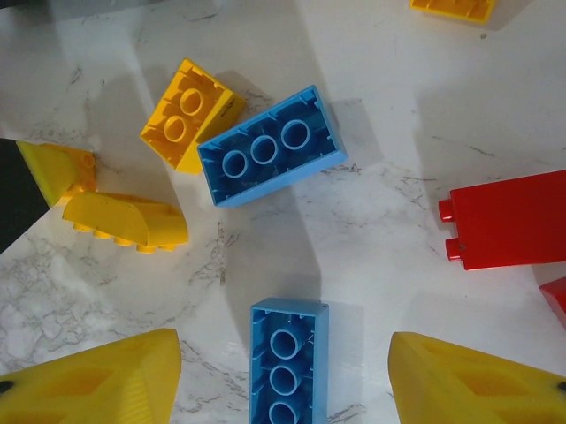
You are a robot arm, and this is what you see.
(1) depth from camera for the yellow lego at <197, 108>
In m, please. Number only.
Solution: 0.176
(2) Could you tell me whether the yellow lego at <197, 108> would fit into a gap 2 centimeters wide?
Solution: No
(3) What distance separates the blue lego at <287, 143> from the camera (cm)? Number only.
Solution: 15.4
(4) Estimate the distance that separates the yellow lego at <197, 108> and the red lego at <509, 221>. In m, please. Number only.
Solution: 0.147
